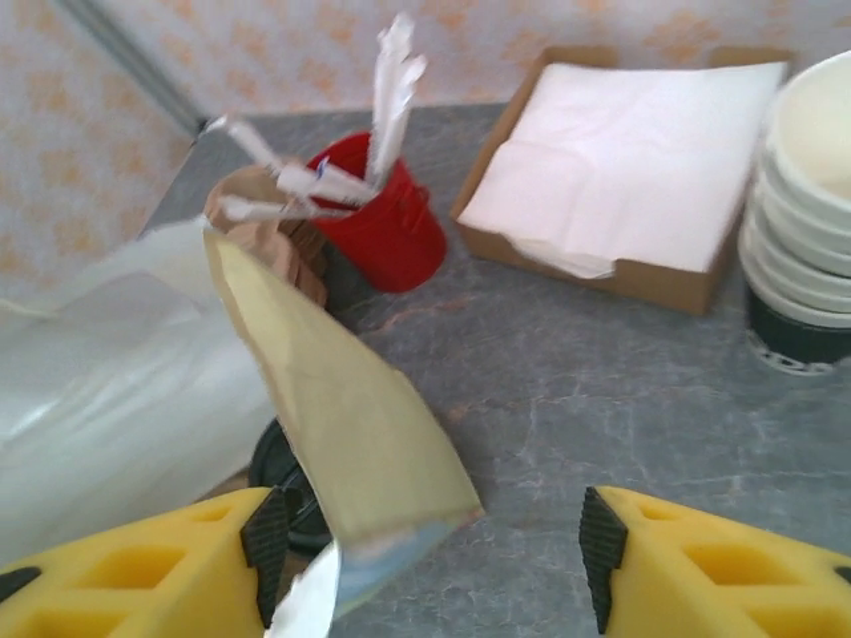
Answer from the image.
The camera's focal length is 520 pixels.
<question>Determine the left-right offset of the red cup from the fingertips.
[1] 3.3 cm right
[2] 3.3 cm left</question>
<answer>2</answer>
<question>How far do the fingertips need to slide left or right to match up with the cardboard box at x=684, y=291?
[1] 17.7 cm left
[2] 17.7 cm right</question>
<answer>2</answer>
<question>In gripper-forward terms, how far away is the cardboard box at x=684, y=291 from the tips?
[1] 26.4 cm
[2] 41.6 cm
[3] 65.4 cm</question>
<answer>1</answer>
